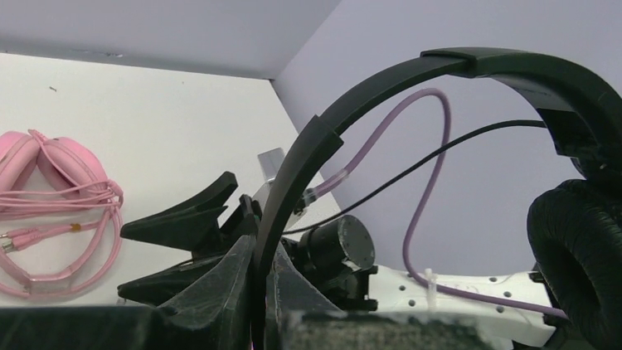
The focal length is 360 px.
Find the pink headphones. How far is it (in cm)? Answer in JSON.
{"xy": [0, 167], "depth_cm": 41.0}
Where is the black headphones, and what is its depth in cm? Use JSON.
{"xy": [574, 219], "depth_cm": 12.2}
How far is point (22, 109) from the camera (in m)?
0.56
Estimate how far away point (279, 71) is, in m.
1.05
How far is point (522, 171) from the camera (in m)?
0.69
